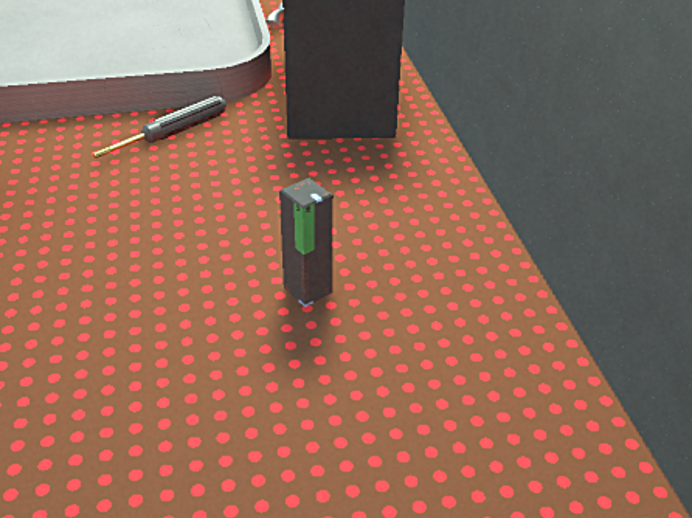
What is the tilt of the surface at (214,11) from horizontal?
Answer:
0 deg
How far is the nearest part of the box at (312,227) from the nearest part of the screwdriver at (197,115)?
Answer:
15cm
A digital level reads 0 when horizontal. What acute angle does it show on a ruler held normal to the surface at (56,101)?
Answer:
0 deg
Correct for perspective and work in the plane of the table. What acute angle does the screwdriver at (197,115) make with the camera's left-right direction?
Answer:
44 deg
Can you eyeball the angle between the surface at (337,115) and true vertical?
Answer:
0 deg
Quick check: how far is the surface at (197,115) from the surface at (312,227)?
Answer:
18cm
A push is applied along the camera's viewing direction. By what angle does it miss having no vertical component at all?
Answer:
39 deg
